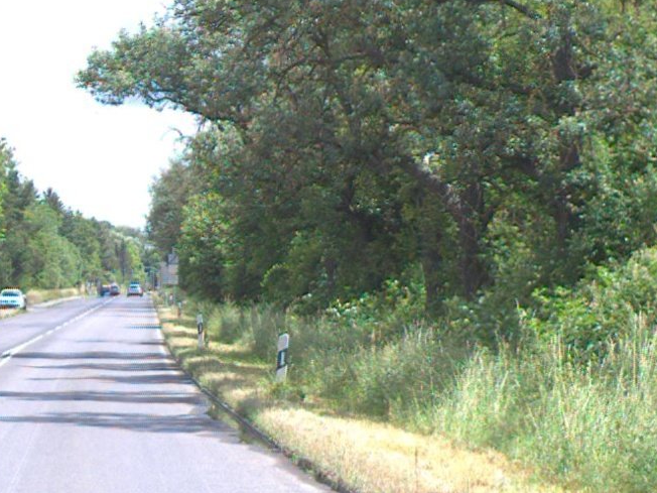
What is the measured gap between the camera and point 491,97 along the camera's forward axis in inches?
1791

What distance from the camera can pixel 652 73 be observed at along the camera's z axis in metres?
42.6

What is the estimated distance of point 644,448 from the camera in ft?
84.6

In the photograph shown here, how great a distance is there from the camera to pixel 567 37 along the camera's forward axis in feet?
138

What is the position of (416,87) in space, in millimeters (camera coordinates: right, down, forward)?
(1285, -2322, 51104)

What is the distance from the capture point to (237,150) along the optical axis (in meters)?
74.8

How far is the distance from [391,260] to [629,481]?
50202mm

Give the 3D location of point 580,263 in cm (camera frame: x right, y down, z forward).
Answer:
(319, 23, 4400)

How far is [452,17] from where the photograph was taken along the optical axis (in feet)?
143

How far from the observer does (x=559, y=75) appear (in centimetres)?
4539

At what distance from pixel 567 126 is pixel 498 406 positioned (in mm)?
4251

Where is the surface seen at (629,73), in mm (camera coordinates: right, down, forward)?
(3710, -2123, 43160)

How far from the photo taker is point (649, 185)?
1738 inches

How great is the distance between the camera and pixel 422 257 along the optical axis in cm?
7648
